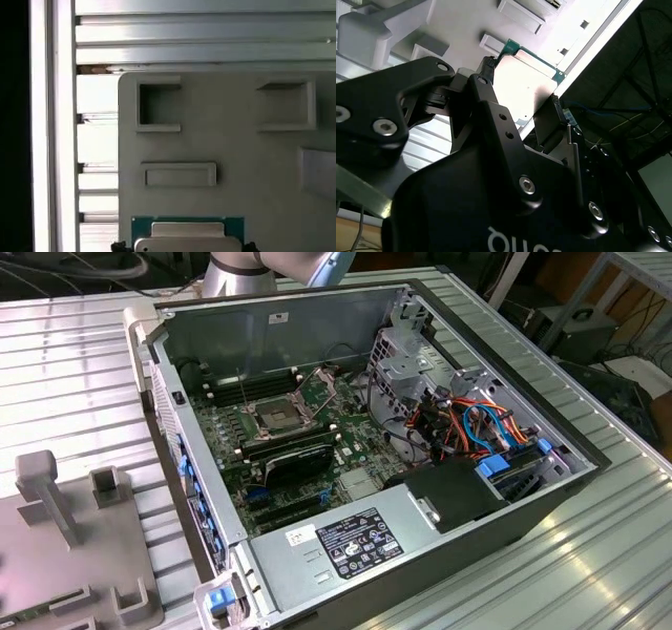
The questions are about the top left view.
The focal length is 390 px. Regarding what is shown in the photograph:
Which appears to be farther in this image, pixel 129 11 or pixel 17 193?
pixel 17 193

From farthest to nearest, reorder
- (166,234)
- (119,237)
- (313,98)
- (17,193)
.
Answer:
(17,193) > (119,237) > (313,98) > (166,234)

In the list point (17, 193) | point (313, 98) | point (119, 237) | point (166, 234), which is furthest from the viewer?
point (17, 193)

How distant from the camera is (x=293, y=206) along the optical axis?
304 mm

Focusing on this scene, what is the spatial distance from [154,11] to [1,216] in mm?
1004

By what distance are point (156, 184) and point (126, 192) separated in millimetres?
27

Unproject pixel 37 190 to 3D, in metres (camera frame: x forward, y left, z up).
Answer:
(0.306, 0.105, -0.052)

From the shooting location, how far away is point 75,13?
1.019ft

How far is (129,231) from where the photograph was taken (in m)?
0.302

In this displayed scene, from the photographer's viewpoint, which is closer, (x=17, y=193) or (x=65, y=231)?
(x=65, y=231)

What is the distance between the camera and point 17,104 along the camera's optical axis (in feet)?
3.667

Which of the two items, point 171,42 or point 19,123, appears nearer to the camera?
point 171,42

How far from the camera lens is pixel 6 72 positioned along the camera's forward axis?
1117mm

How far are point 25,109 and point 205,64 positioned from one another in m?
0.923

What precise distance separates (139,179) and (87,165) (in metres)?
0.049

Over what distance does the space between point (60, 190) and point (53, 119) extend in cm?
5.9

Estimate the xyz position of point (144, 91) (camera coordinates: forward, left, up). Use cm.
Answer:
(30.0, 1.8, 2.6)

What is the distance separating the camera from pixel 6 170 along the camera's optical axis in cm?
111.7

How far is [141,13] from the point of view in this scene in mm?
312

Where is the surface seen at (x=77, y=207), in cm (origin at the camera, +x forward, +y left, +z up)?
(30.9, 7.3, -6.6)

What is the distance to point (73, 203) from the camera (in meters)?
0.307

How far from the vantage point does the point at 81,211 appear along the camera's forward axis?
0.309 meters

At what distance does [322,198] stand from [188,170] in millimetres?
110
